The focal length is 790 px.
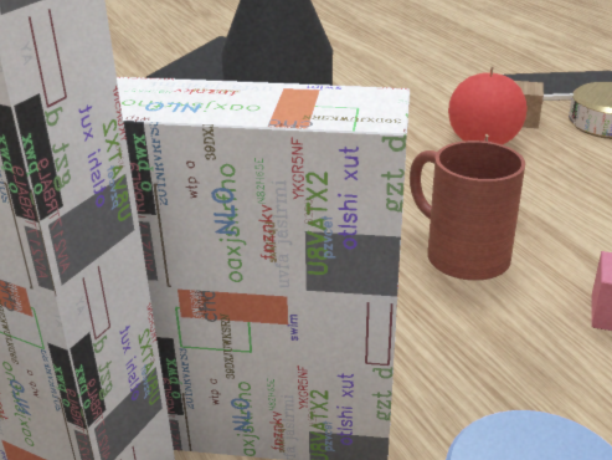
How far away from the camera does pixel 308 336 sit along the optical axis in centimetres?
41.7

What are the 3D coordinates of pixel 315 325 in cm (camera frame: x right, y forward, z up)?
(0.5, 41.3, -5.0)

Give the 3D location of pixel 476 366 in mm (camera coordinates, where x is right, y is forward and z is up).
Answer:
(117, 538, -94)

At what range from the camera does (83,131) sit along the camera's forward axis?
1.078 feet

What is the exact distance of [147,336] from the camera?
407mm

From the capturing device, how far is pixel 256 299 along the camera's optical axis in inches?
16.10

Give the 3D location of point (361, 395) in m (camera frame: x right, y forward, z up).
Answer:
(0.031, 0.435, -0.092)

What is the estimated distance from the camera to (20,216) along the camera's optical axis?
12.63 inches

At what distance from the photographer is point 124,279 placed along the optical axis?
37.8 cm

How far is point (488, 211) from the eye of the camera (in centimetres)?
59.0

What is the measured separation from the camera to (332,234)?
382 mm

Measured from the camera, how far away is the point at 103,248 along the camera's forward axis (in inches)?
14.10
